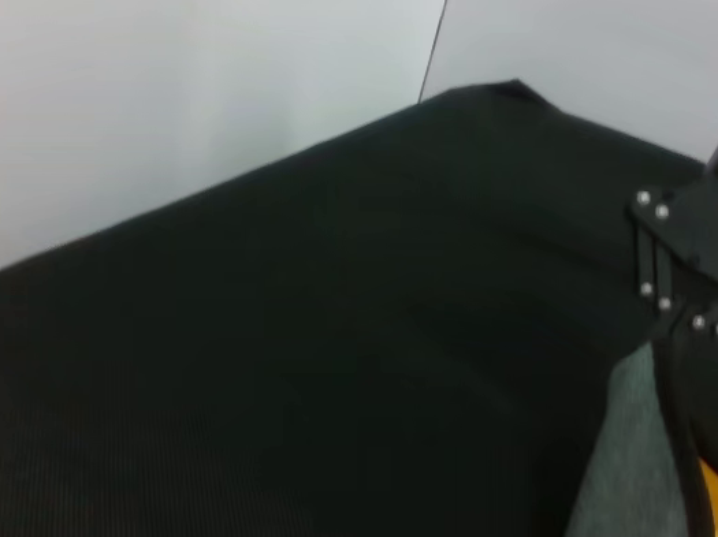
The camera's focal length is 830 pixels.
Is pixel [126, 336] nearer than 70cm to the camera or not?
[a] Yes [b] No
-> a
